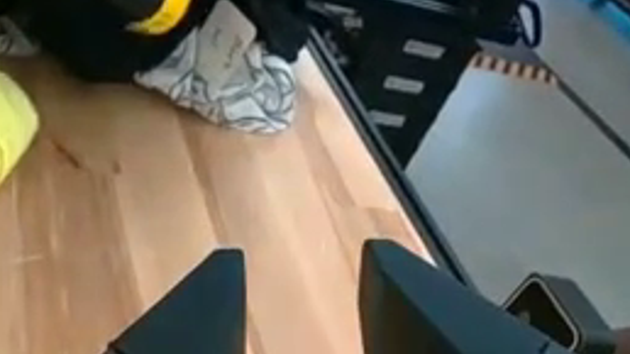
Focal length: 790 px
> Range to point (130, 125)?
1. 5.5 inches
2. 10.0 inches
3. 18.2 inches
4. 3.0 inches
3
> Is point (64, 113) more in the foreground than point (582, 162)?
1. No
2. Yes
2
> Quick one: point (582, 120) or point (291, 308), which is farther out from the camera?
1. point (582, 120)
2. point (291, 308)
1
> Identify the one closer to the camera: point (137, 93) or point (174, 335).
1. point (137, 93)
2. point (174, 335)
2
